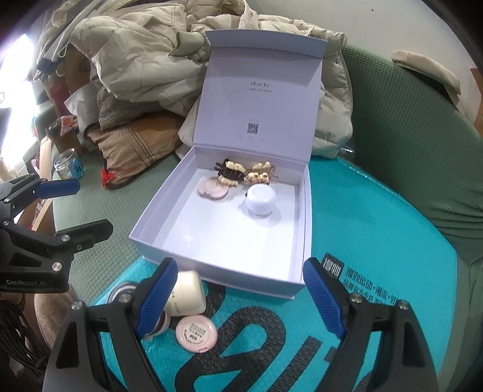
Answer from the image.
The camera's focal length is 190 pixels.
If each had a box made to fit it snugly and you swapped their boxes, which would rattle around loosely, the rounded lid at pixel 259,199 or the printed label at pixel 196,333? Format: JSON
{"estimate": "the printed label"}
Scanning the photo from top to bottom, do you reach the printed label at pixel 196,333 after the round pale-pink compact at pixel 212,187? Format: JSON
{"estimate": "yes"}
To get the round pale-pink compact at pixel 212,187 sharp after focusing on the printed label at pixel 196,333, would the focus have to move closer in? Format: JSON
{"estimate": "no"}
